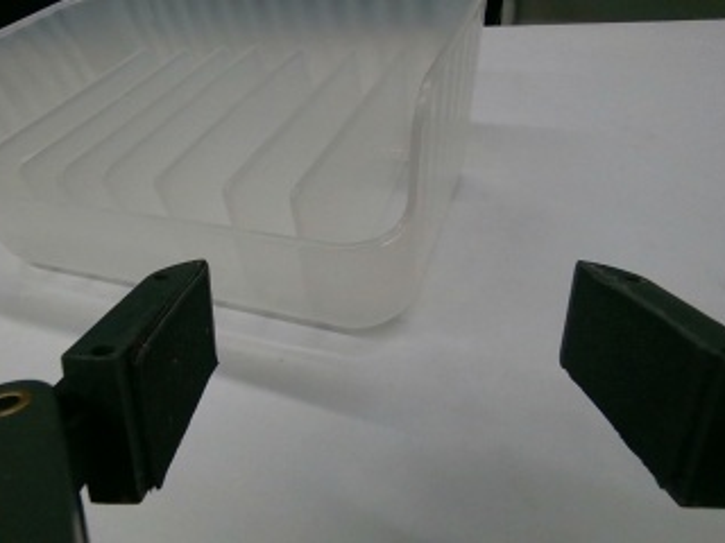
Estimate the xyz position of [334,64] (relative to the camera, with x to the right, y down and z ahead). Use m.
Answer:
(-0.015, -0.107, 0.253)

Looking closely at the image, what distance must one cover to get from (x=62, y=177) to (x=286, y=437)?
130mm

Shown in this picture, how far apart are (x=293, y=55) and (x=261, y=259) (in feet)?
0.438

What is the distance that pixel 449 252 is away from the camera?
0.220 metres

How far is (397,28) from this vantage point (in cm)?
23.4

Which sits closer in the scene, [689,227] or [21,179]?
[21,179]

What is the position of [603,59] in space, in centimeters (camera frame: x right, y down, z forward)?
(16.5, -14.5, 34.0)

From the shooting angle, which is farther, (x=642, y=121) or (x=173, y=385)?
(x=642, y=121)

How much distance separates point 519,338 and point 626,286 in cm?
9.9

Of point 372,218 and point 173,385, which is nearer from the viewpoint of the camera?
point 173,385

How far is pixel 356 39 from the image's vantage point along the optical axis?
0.244m

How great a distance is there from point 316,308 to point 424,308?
45 millimetres

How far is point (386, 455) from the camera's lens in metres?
0.157

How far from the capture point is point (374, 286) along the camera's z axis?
0.166m

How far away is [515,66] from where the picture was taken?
1.144 feet

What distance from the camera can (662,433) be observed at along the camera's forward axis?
0.254 ft

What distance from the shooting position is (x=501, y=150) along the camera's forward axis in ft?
0.901

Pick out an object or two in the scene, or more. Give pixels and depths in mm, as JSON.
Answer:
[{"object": "tub", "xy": [209, 159], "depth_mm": 192}]
